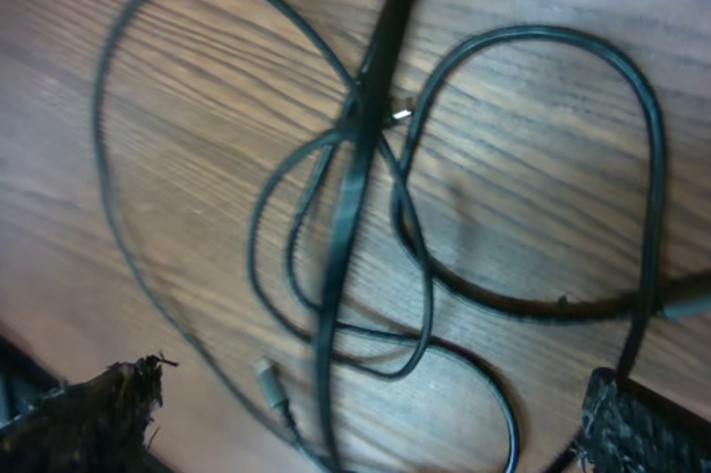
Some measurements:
Which side of the fingers is the grey-sleeved plug located at column 265, row 369 on, and how far over, in inches? Answer in JSON. Count right as positive. -> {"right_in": -2.6}
how far ahead of the gripper tips is the grey-sleeved plug located at column 265, row 369 along its axis
[inches] Answer in JSON. -> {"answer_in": 5.3}
